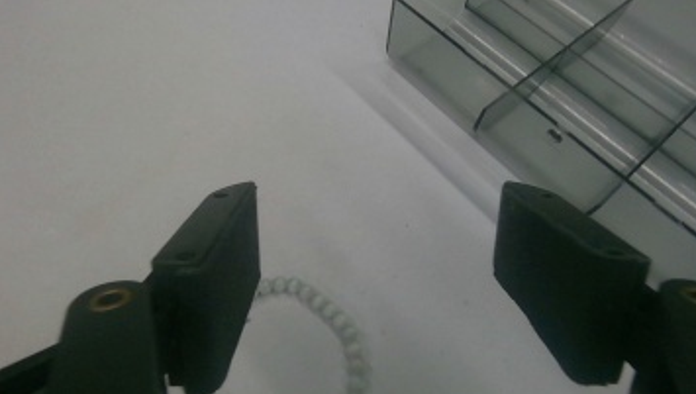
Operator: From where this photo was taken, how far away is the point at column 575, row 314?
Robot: 7.5 centimeters.
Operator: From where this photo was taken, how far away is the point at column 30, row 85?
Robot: 20.2 centimeters.
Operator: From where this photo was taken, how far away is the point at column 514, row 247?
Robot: 9.2 centimeters.
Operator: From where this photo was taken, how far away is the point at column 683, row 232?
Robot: 14.4 centimeters.
